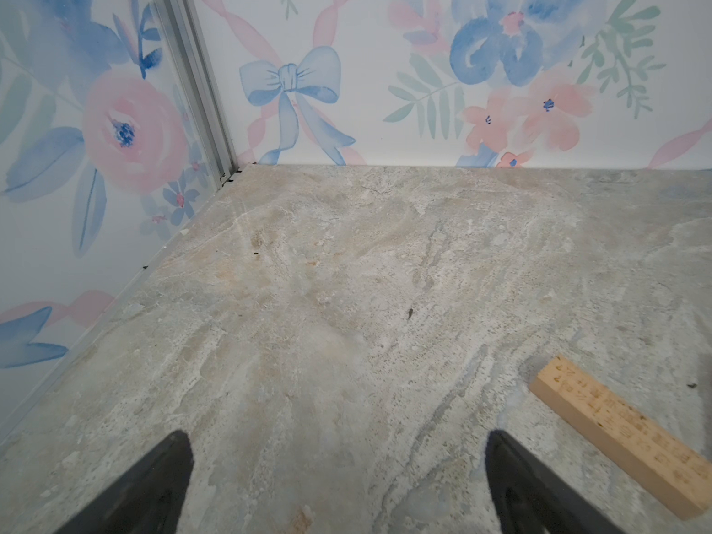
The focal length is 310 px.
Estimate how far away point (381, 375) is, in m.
0.20
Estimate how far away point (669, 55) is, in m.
0.33
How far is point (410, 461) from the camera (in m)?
0.16
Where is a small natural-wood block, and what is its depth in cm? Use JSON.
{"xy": [653, 456], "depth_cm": 14.5}
